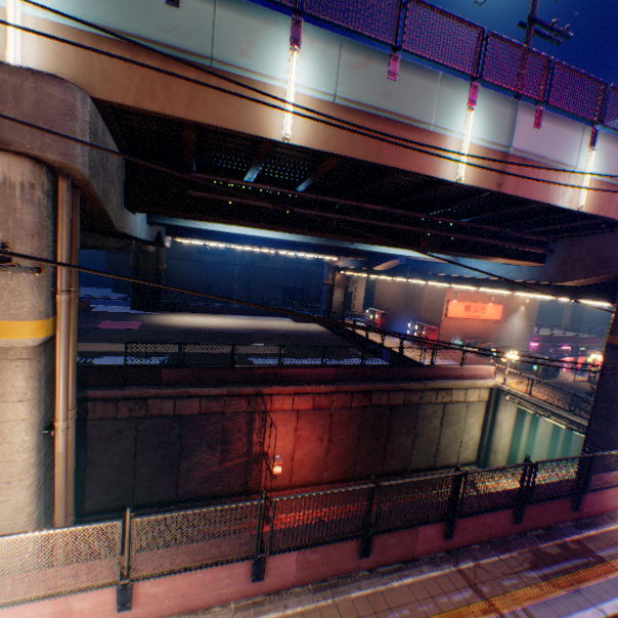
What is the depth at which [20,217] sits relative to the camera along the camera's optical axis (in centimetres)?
548

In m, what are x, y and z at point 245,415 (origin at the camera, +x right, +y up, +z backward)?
(-3.35, -5.59, -17.05)

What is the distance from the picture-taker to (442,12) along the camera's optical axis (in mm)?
8114

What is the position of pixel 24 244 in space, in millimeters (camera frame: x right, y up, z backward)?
(-4927, 1121, -5564)

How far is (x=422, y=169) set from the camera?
8783 millimetres

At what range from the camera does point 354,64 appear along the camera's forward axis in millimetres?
7701

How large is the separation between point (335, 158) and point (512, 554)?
10.9m

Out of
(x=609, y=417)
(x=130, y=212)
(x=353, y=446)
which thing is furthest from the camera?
(x=353, y=446)

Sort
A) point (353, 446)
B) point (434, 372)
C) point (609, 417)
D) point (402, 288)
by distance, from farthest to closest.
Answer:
point (402, 288), point (434, 372), point (353, 446), point (609, 417)

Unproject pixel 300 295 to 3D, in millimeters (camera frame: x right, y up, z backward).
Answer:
(-1492, 2316, -55319)

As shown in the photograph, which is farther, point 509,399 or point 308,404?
point 509,399

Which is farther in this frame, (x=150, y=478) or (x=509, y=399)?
(x=509, y=399)

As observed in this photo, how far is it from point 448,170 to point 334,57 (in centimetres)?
411

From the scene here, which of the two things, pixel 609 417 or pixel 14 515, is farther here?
pixel 609 417

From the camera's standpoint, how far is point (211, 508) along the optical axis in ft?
18.6

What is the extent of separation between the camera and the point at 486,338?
33.0 meters

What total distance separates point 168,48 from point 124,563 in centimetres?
955

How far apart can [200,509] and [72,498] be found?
159 inches

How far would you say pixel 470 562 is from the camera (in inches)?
312

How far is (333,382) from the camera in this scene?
18697 millimetres

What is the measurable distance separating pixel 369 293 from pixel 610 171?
52.5 m

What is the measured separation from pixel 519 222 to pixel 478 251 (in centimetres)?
179

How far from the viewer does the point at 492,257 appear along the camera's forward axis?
14613 mm
